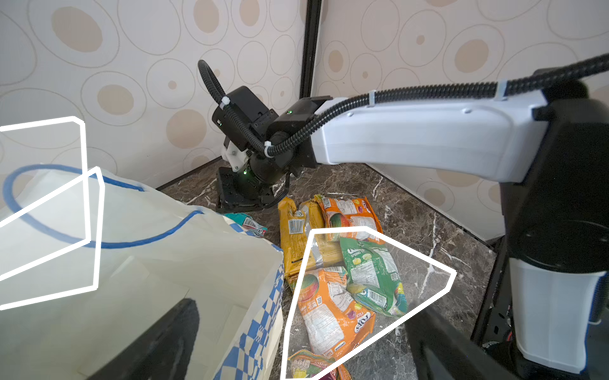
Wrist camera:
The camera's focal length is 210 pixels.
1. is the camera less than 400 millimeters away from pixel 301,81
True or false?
false
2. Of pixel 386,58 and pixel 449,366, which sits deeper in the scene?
pixel 386,58
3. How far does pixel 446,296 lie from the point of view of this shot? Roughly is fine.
450 millimeters
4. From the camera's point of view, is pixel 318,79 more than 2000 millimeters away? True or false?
false
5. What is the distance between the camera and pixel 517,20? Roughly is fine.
384 millimeters
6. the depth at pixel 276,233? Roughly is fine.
508 millimeters
